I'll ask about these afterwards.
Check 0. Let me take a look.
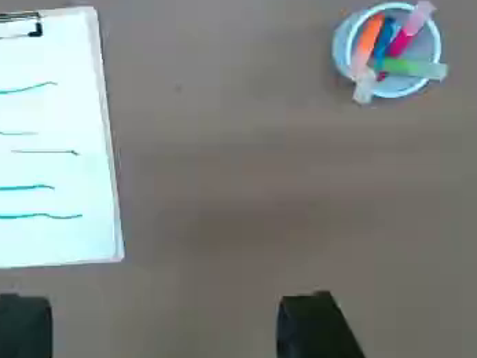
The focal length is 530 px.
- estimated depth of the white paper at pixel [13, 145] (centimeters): 62
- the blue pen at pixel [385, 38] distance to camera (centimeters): 55
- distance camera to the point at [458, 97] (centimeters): 62
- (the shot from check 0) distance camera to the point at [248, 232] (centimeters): 66
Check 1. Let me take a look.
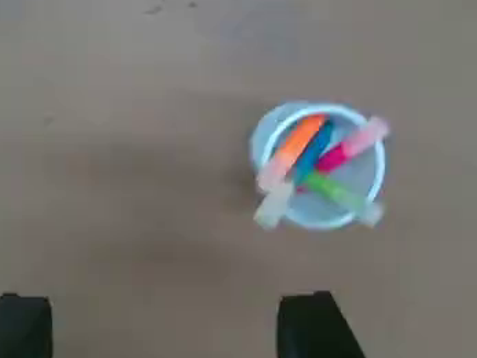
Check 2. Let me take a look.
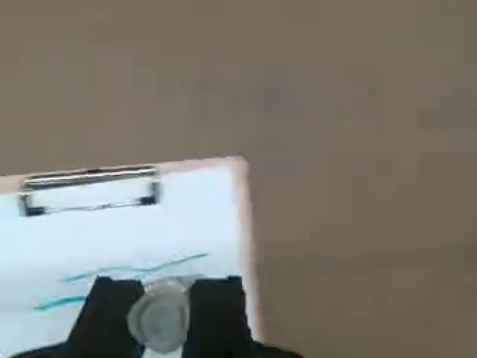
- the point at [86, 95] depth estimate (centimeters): 38
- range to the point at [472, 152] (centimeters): 44
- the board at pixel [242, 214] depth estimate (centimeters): 40
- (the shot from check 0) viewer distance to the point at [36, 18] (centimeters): 58
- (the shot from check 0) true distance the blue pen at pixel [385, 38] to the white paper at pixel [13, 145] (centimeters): 44
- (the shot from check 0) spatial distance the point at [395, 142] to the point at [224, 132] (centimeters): 20
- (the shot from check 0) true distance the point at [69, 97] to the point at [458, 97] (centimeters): 45
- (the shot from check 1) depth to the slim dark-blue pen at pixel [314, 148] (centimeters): 42
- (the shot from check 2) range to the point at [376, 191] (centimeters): 42
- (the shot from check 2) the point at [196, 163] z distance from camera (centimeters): 39
